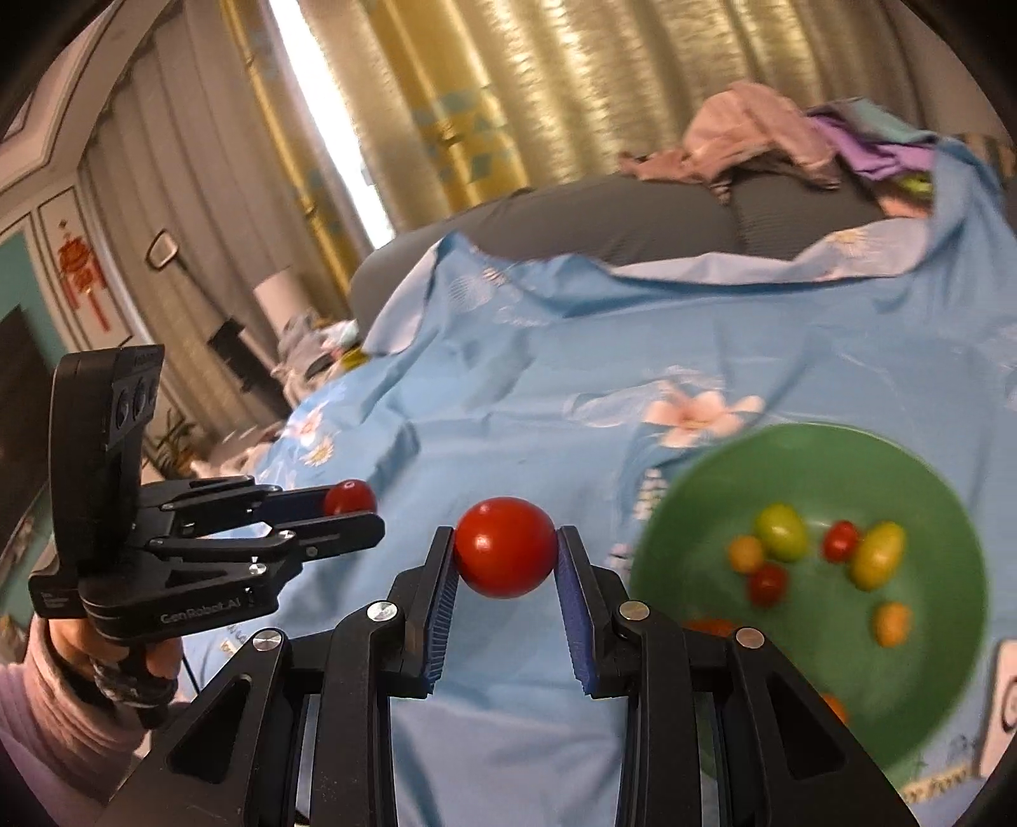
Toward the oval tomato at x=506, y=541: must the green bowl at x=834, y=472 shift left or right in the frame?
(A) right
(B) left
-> B
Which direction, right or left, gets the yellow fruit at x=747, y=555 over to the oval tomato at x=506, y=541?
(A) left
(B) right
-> A
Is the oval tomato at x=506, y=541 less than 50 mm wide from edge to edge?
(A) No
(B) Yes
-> B
